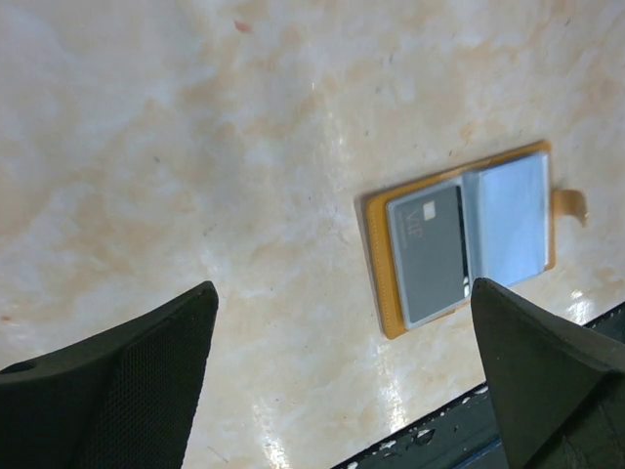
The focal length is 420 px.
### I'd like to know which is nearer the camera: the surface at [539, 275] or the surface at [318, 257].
the surface at [318, 257]

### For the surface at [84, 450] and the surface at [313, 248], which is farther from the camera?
the surface at [313, 248]

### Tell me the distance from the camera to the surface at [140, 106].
8.2 inches

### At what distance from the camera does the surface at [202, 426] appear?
10.4 inches

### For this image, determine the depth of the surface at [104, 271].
8.7 inches

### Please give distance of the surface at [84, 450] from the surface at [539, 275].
13.6 inches

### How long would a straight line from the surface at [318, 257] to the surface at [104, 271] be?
4.6 inches

